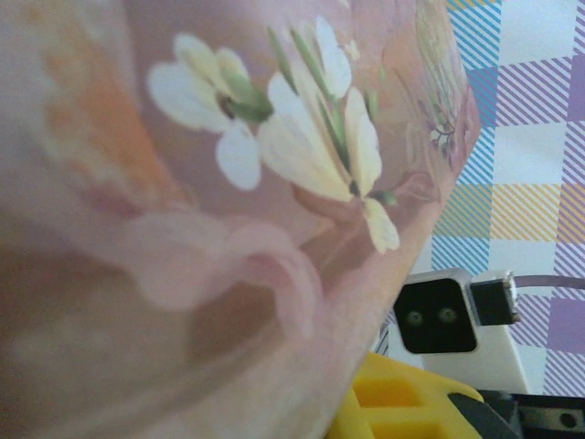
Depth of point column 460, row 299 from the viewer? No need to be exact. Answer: It's 19 centimeters away.
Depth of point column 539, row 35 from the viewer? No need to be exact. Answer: It's 50 centimeters away.
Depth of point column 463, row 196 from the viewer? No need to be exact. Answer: It's 58 centimeters away.
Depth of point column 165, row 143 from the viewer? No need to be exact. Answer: It's 5 centimeters away.
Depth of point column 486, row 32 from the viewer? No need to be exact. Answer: It's 52 centimeters away.
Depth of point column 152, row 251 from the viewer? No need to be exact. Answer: It's 5 centimeters away.
